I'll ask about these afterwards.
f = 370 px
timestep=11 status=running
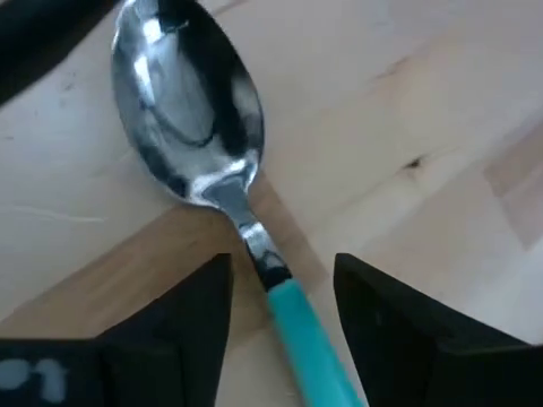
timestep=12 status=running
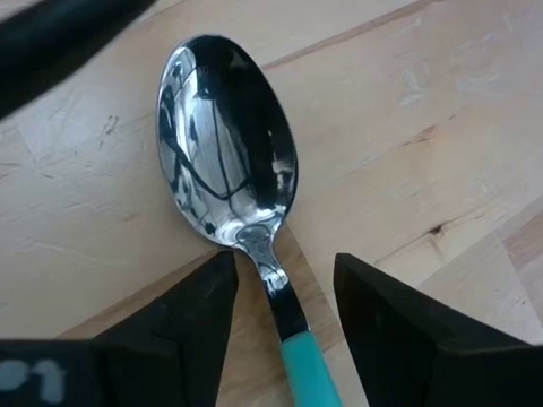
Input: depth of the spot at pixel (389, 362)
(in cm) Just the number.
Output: 7.4
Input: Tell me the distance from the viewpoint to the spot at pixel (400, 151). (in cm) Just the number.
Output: 10.6
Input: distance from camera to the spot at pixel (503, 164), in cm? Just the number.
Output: 11.5
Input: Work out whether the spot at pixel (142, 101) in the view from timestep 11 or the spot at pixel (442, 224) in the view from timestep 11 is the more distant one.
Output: spot at pixel (442, 224) in the view from timestep 11
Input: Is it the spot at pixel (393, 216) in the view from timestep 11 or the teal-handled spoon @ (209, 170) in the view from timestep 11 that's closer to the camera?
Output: teal-handled spoon @ (209, 170) in the view from timestep 11
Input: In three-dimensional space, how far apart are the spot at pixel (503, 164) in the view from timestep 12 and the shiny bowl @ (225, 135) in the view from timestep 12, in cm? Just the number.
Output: 8.7
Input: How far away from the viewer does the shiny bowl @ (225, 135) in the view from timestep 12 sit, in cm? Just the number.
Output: 8.8
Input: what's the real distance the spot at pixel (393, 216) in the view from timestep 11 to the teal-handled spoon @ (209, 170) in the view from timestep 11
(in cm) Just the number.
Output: 6.9
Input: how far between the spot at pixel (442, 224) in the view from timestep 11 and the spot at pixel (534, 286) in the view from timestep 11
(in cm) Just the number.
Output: 5.2
